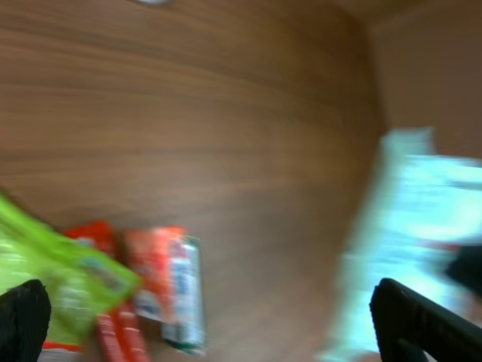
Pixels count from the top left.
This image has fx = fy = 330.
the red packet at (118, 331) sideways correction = 78 millimeters left.
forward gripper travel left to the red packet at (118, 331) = 119 millimeters.
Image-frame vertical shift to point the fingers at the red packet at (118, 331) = Down.
